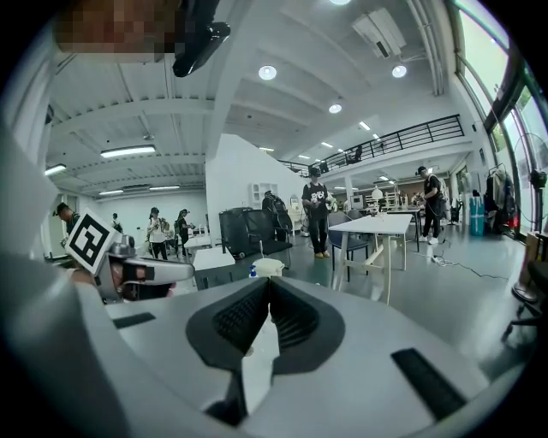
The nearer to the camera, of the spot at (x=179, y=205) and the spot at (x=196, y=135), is the spot at (x=196, y=135).
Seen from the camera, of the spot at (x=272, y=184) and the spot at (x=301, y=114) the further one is the spot at (x=301, y=114).
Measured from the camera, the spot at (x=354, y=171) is 15.9 ft away.
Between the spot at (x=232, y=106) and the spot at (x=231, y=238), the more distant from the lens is the spot at (x=232, y=106).
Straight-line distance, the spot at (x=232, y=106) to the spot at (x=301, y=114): 10.7 ft.
